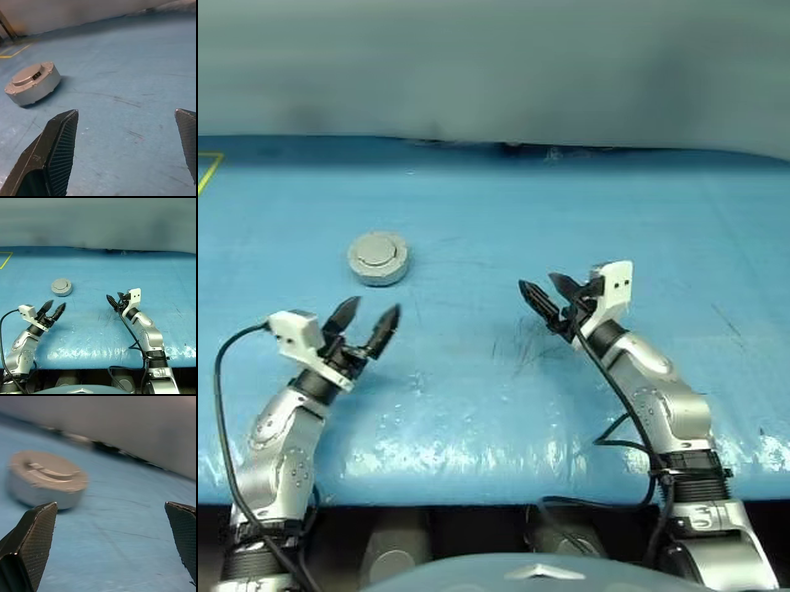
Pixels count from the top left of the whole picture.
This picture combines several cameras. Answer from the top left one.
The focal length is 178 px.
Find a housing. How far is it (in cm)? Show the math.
Position in the image: (33, 84)
Endpoints: (10, 97), (56, 69)
Span in pixels = sqrt((56 - 10)^2 + (97 - 69)^2) = 54 px
Actual span: about 9.0 cm
Depth = focal length * actual span / span in pixels = 178 * 9.0 / 54 = 29.7 cm
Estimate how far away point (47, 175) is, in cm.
6.1
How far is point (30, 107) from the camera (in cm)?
29.7
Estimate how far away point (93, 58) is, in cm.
37.4
